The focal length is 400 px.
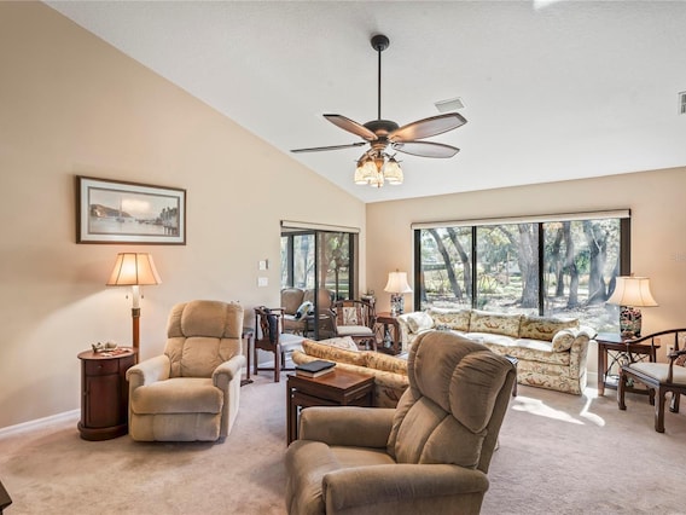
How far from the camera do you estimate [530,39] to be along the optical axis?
2.94 metres

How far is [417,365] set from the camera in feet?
7.36

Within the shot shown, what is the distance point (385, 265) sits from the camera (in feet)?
22.8

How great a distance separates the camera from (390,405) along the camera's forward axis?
2.75m

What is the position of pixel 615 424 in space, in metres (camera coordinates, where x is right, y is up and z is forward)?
(2.40, -1.48, 3.65)

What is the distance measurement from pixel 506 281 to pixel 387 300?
197 centimetres

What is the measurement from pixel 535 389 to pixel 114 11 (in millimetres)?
5631

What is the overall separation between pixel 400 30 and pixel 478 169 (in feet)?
8.70

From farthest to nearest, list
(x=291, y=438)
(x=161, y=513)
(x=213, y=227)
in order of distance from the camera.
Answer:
(x=213, y=227)
(x=291, y=438)
(x=161, y=513)

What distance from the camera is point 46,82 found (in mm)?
3453

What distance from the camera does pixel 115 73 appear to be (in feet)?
12.7

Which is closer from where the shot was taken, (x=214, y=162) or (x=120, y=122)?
(x=120, y=122)

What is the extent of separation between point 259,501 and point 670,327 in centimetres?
471

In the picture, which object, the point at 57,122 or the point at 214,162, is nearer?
the point at 57,122

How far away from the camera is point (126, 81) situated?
3963mm

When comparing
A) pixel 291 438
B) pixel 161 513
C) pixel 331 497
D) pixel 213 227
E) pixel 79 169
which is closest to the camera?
pixel 331 497

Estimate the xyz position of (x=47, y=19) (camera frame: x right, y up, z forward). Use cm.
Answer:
(-261, 210, 345)

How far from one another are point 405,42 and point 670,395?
4460 millimetres

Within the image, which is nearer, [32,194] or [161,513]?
[161,513]

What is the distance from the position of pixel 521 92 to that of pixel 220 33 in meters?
2.66

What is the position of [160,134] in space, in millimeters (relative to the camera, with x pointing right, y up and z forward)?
(-1973, 1319, 4257)

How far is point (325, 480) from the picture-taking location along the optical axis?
5.34 feet

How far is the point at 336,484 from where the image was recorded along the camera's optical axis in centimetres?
160
